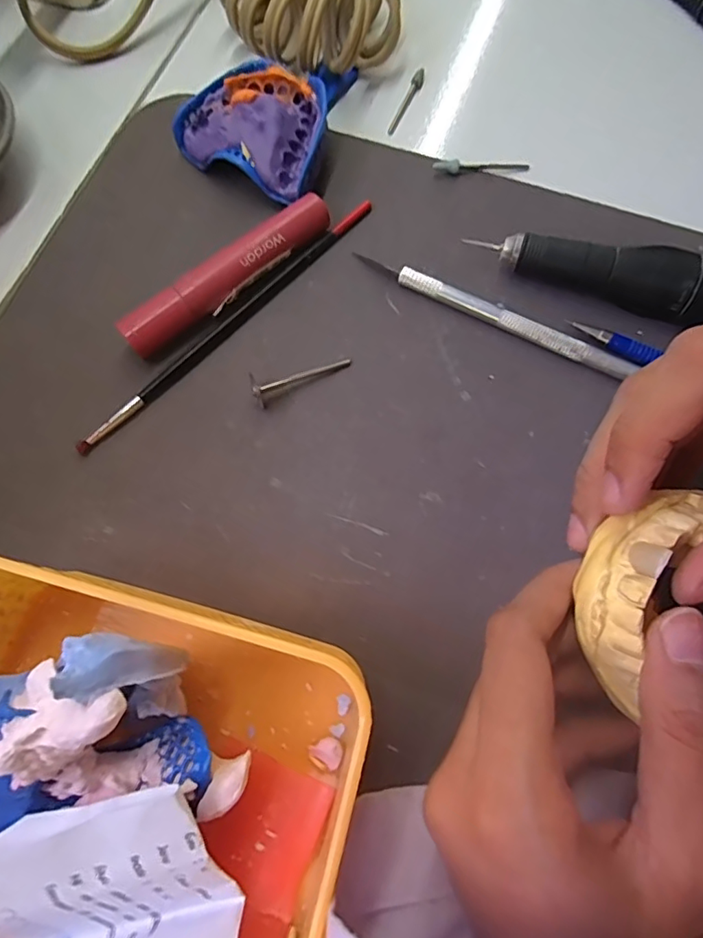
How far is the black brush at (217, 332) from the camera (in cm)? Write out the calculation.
Edge pixels: (77, 451), (361, 202)
True size across the view ≈ 16.8 cm
Size in pixels = √((361 - 77)² + (451 - 202)²) = 378 px
Focal length ≈ 510 px
Distance = focal length × true size / size in pixels = 510 × 16.8 / 378 = 22.7 cm
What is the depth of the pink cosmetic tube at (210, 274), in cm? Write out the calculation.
Edge pixels: (128, 343), (326, 203)
True size across the view ≈ 10.7 cm
Size in pixels = √((326 - 128)² + (343 - 203)²) = 242 px
Distance = focal length × true size / size in pixels = 510 × 10.7 / 242 = 22.5 cm
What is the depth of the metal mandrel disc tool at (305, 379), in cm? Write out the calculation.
Edge pixels: (251, 387), (351, 364)
True size across the view ≈ 4.3 cm
Size in pixels = √((351 - 251)² + (387 - 364)²) = 103 px
Distance = focal length × true size / size in pixels = 510 × 4.3 / 103 = 21.3 cm
